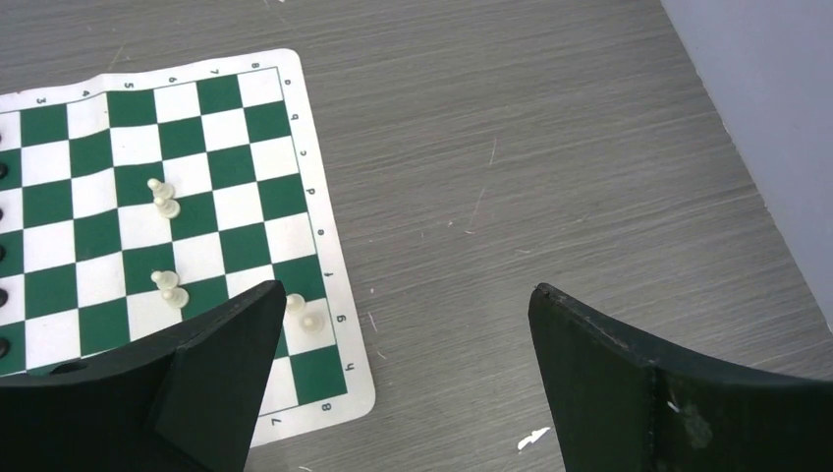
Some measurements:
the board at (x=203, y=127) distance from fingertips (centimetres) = 30.9
